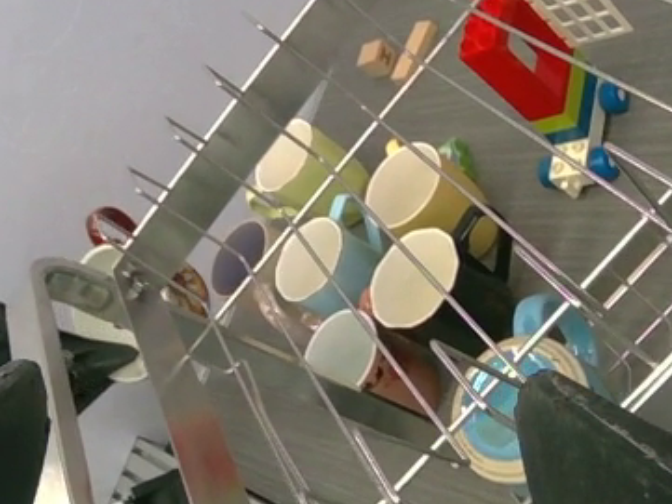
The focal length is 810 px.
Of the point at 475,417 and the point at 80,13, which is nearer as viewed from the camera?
the point at 475,417

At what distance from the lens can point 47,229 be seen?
0.908 meters

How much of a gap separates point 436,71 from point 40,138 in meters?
0.447

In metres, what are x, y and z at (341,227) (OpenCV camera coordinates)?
(0.004, -0.021, 0.712)

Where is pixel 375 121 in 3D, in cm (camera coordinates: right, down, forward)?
(4.2, -14.2, 89.1)

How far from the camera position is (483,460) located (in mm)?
437

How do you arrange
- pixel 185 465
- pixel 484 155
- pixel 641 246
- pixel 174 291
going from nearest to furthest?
pixel 185 465 → pixel 174 291 → pixel 641 246 → pixel 484 155

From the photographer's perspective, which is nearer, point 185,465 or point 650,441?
point 650,441

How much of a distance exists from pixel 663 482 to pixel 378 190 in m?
0.622

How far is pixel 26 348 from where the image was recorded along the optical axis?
0.300 meters

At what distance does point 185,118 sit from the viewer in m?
1.009

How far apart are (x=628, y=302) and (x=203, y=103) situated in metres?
0.614

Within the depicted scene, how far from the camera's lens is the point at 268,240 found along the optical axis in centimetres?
77.2

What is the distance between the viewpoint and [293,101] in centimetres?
38.4

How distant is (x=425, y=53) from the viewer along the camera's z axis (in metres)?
0.916

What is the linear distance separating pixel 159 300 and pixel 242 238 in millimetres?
414

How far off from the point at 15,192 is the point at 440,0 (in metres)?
0.528

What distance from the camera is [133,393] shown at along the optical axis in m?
0.993

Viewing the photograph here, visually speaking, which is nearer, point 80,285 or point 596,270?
point 80,285

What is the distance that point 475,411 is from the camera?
44.7 centimetres

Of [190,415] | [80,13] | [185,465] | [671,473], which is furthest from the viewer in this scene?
[80,13]

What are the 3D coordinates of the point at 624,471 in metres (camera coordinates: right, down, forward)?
(0.036, 0.028, 0.101)
